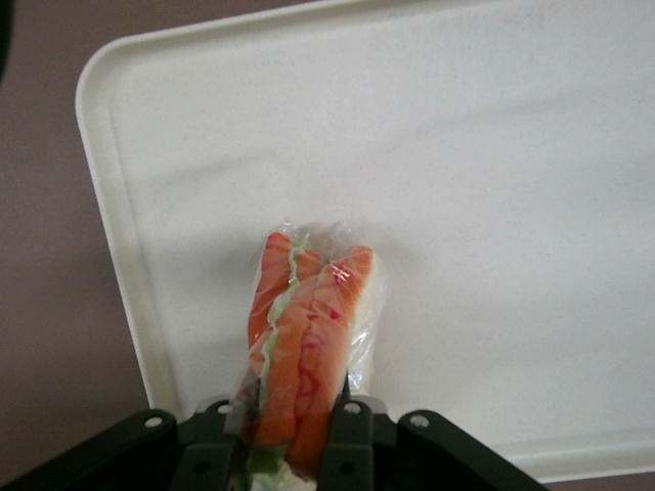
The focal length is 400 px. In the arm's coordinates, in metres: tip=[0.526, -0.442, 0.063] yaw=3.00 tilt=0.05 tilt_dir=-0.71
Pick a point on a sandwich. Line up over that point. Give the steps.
Sandwich: at (307, 337)
Spot straight below the gripper: (300, 377)
Error right in the picture ≈ 0.006 m
Error up in the picture ≈ 0.025 m
Picture right, in the arm's axes = (cos(yaw), sin(yaw)) = (cos(3.00), sin(3.00)) = (-0.990, 0.141)
Picture up, in the arm's axes = (-sin(yaw), cos(yaw)) = (-0.141, -0.990)
Move = error right × picture right + error up × picture up = 0.006 × (-0.990, 0.141) + 0.025 × (-0.141, -0.990) = (-0.009, -0.024) m
Goal = tip + move = (0.526, -0.442) + (-0.009, -0.024) = (0.517, -0.466) m
Distance to move = √((-0.009)² + (-0.024)²) = 0.026 m
Lined up already (within 0.02 m)? 0.026 ≥ 0.02, so no
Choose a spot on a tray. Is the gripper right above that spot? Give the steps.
Tray: at (491, 184)
Spot straight below the gripper: (300, 377)
Error right in the picture ≈ 0.095 m
Error up in the picture ≈ 0.079 m
Picture right, in the arm's axes = (cos(yaw), sin(yaw)) = (cos(3.00), sin(3.00)) = (-0.990, 0.141)
Picture up, in the arm's axes = (-sin(yaw), cos(yaw)) = (-0.141, -0.990)
Move = error right × picture right + error up × picture up = 0.095 × (-0.990, 0.141) + 0.079 × (-0.141, -0.990) = (-0.105, -0.065) m
Goal = tip + move = (0.526, -0.442) + (-0.105, -0.065) = (0.421, -0.507) m
Distance to move = √((-0.105)² + (-0.065)²) = 0.123 m
Lined up (within 0.02 m)? 0.123 ≥ 0.02, so no
